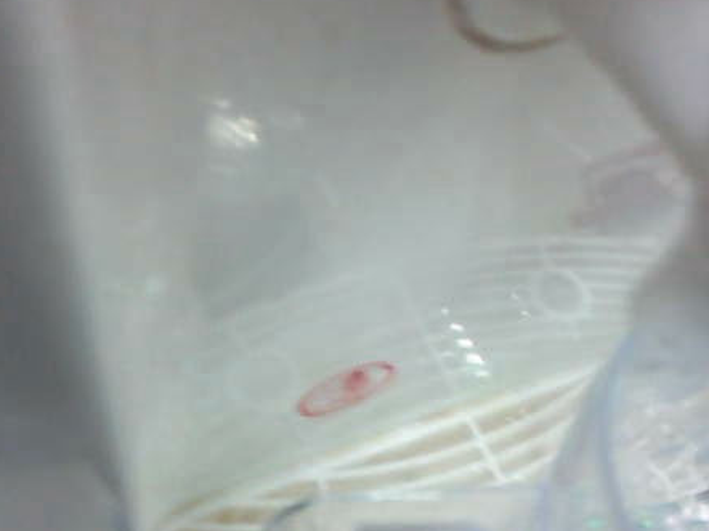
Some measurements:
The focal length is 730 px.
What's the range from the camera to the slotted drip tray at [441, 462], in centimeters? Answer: 22.8 centimeters
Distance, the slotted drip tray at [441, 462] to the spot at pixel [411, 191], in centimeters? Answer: 13.8 centimeters
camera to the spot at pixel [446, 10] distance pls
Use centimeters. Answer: 8.6 centimeters
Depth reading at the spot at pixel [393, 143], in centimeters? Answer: 10.2 centimeters
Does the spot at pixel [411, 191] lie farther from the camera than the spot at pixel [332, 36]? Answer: yes
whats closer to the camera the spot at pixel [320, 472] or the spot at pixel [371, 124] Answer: the spot at pixel [371, 124]
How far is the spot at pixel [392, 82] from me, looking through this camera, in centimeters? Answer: 9.2 centimeters
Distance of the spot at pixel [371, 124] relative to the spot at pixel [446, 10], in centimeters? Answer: 1.8 centimeters
